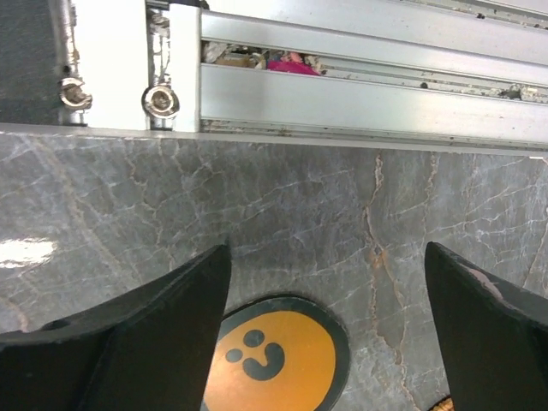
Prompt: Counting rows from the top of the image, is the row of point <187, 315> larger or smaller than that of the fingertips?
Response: larger

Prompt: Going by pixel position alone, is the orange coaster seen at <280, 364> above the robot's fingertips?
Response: no

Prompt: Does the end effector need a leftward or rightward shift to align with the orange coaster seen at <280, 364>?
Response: left

